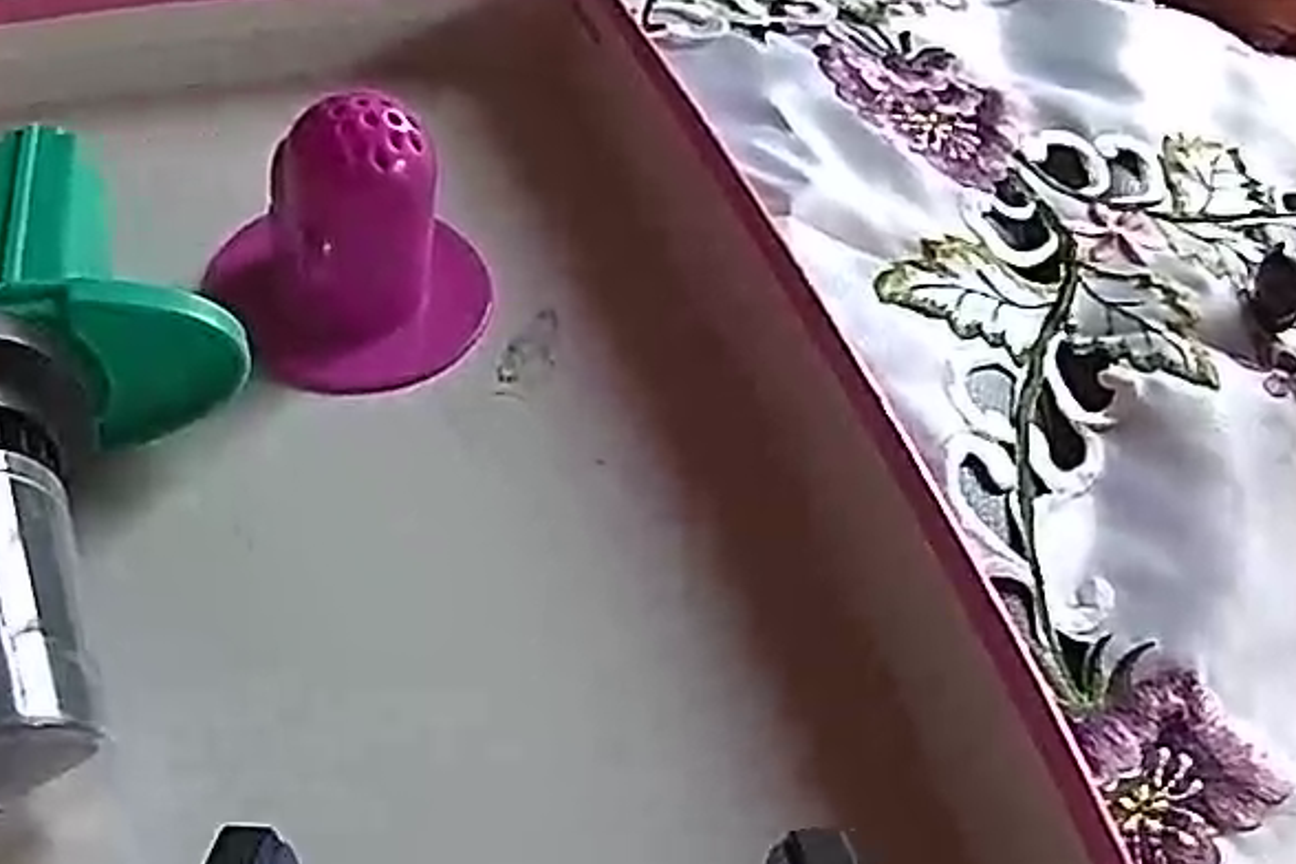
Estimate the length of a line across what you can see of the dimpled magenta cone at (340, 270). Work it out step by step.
Actual size: about 5.2 cm
Opposite edges: (282, 141), (394, 386)
Apparent size = sqrt((394 - 282)^2 + (386 - 141)^2) = 269 px
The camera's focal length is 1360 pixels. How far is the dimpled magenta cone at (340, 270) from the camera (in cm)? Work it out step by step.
Distance = focal length * actual size / apparent size = 1360 * 5.2 / 269 = 26.3 cm
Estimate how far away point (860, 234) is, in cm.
31.1
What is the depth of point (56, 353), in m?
0.194
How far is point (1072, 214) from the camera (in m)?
0.345
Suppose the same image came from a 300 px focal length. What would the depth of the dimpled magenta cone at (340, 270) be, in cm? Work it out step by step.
Distance = focal length * actual size / apparent size = 300 * 5.2 / 269 = 5.8 cm
